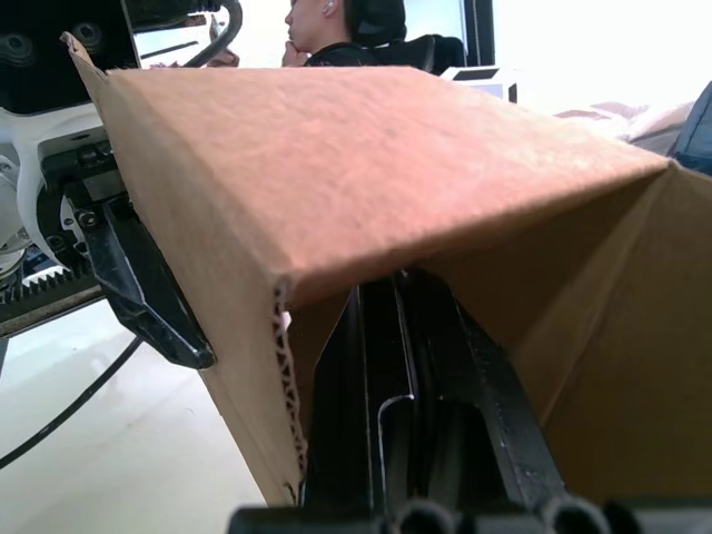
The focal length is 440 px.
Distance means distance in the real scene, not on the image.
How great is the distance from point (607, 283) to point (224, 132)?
0.280 feet

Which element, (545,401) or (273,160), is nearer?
(273,160)

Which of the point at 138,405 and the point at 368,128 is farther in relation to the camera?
the point at 138,405

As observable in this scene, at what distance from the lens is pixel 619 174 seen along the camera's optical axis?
0.245 ft

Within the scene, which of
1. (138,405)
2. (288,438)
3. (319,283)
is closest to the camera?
(319,283)

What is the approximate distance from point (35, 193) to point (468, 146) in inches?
5.09

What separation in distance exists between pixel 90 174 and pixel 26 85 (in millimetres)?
27

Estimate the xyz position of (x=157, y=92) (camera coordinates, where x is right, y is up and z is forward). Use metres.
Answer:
(-0.036, 0.031, 0.079)

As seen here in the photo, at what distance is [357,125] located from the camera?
7.7 centimetres

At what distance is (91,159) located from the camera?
13.0cm

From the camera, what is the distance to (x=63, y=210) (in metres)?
0.136

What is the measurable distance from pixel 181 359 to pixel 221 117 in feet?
0.180

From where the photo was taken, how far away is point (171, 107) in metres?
0.072

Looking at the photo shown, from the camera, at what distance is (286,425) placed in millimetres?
67

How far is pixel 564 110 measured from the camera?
1.947ft

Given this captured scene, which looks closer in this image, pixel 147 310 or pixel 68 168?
pixel 147 310

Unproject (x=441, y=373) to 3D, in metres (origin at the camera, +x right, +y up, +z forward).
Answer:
(0.012, -0.015, 0.061)

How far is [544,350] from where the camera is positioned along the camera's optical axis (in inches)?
4.32

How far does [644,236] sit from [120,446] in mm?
301

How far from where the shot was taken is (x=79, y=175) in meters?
0.128

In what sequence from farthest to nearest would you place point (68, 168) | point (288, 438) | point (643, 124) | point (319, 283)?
1. point (643, 124)
2. point (68, 168)
3. point (288, 438)
4. point (319, 283)

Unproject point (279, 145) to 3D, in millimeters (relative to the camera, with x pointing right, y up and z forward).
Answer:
(-12, 18, 67)

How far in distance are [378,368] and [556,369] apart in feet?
0.214
